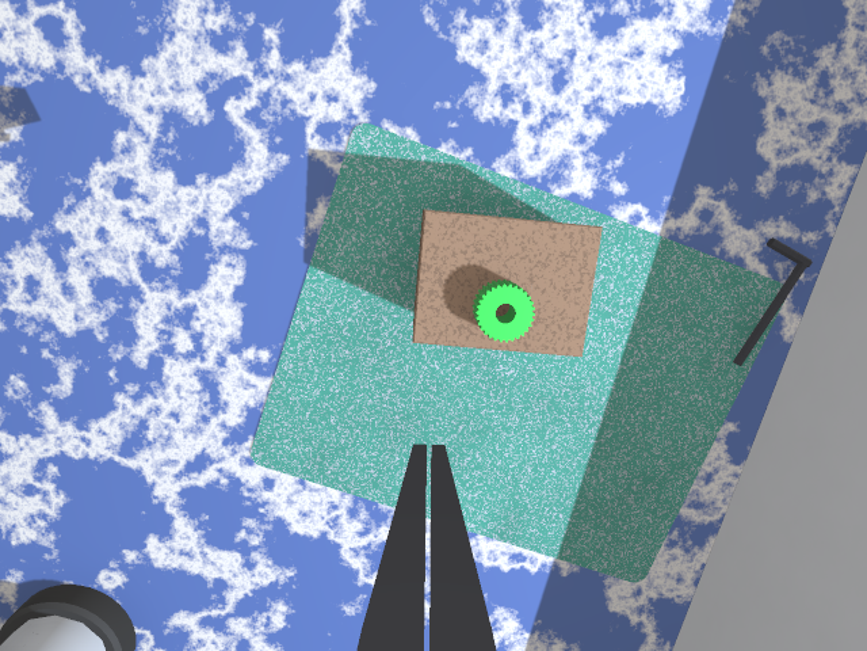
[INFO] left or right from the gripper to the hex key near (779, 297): right
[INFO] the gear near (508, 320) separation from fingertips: 156 mm
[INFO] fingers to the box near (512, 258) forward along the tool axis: 161 mm
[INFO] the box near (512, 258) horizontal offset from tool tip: 41 mm right
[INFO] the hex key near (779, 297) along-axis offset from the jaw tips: 223 mm
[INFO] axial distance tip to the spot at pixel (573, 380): 198 mm
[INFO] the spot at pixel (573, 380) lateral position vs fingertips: 98 mm right
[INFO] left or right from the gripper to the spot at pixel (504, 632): right
